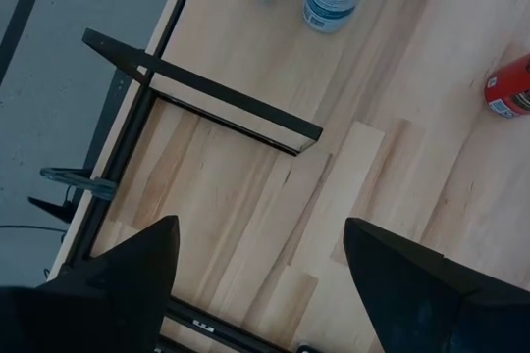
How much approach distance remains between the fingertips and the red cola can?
25.3 cm.
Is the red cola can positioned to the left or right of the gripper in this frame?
Looks like right.
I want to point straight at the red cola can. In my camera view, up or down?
Move the hand up.
